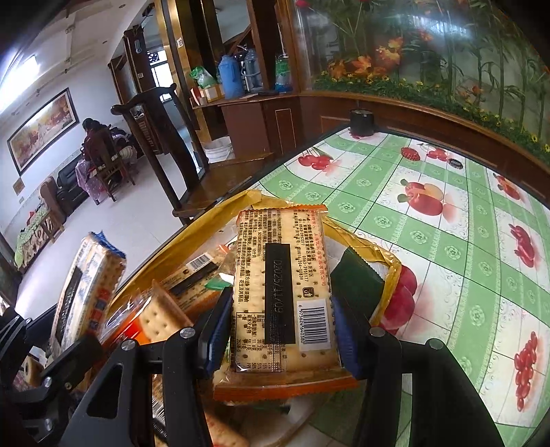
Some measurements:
the orange-trimmed cracker pack at <280, 289> distance from viewpoint ... 0.11m
shallower of the green fruit-print tablecloth at <430, 220> and the open yellow bag at <388, 261> ... the open yellow bag
pixel <386, 165> camera depth ... 0.32m
the open yellow bag at <388, 261> / the green fruit-print tablecloth at <430, 220> distance ... 0.13m
farther from viewpoint the black cylinder at <361, 122> vs pixel <337, 214> ... the black cylinder at <361, 122>
farther one between pixel <434, 206> and pixel <182, 353> ... pixel <434, 206>
